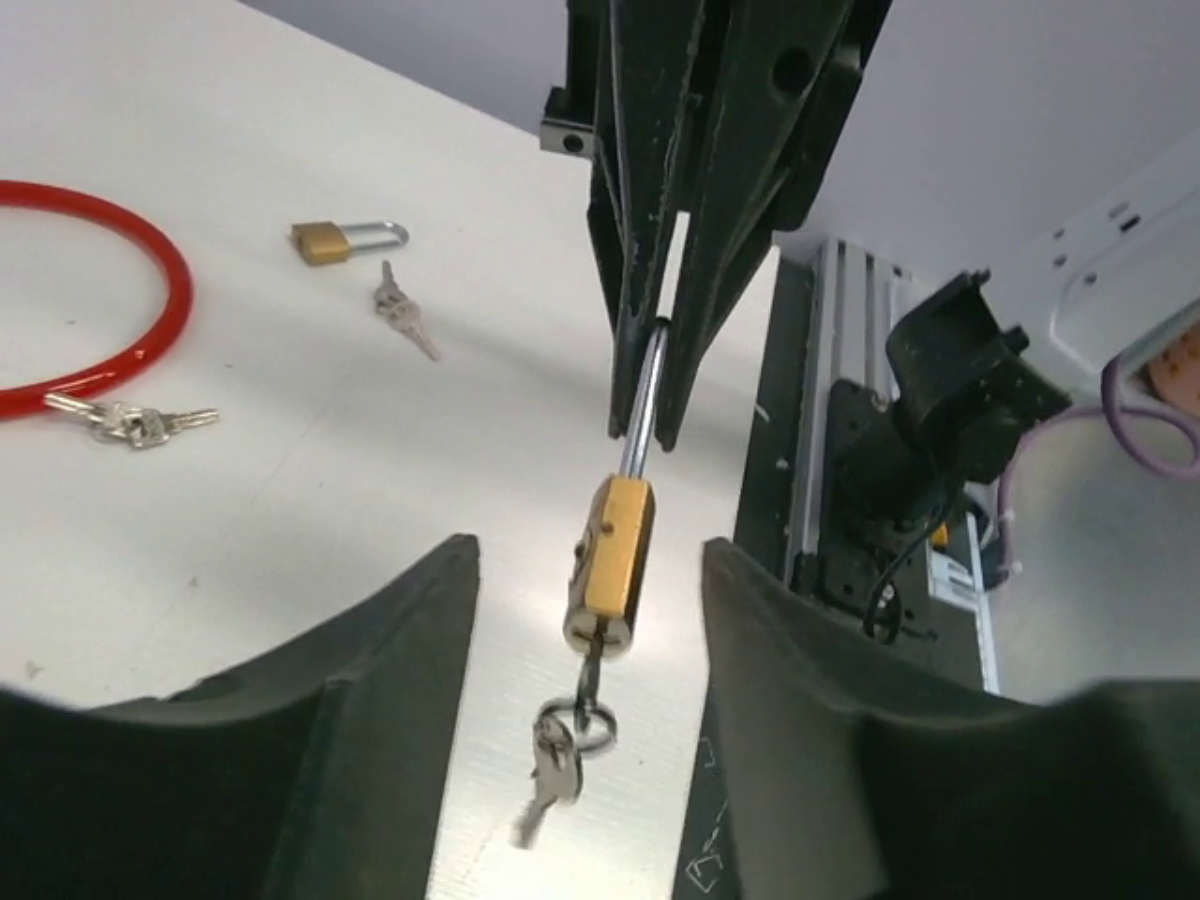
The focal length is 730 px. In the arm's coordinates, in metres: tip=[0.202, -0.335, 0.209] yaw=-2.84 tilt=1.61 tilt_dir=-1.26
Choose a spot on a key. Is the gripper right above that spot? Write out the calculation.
Key: at (555, 754)
Where the gripper would land: (586, 551)
Offset right in the image ≈ -0.003 m
Offset up in the image ≈ -0.041 m
Image right, in the arm's axes = (cos(yaw), sin(yaw)) = (cos(-2.84), sin(-2.84)) = (-0.955, -0.297)
Image up, in the arm's axes = (-sin(yaw), cos(yaw)) = (0.297, -0.955)
Move = offset right × image right + offset up × image up = -0.003 × (-0.955, -0.297) + (-0.041) × (0.297, -0.955) = (-0.009, 0.040) m
New position = tip + move = (0.202, -0.335) + (-0.009, 0.040) = (0.193, -0.295) m
Length of the move = √((-0.009)² + 0.040²) = 0.041 m
Lined up (within 0.02 m)? 0.041 ≥ 0.02, so no
